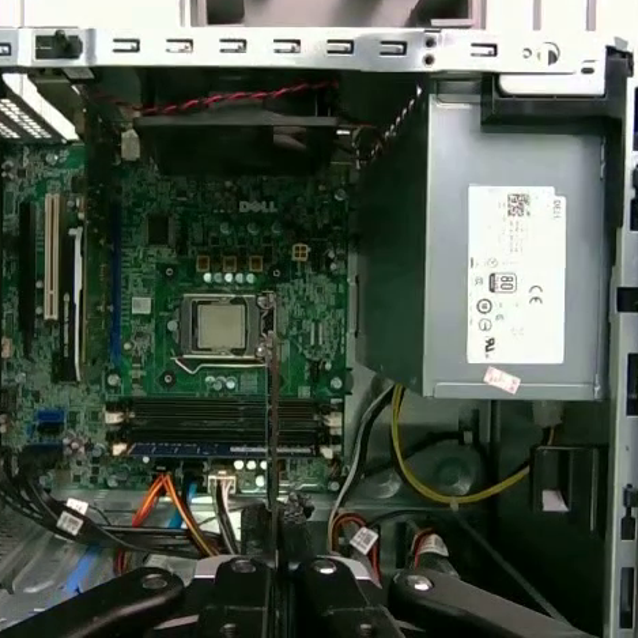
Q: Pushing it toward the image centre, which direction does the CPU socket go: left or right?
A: right
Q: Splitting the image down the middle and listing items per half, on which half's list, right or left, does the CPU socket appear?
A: left
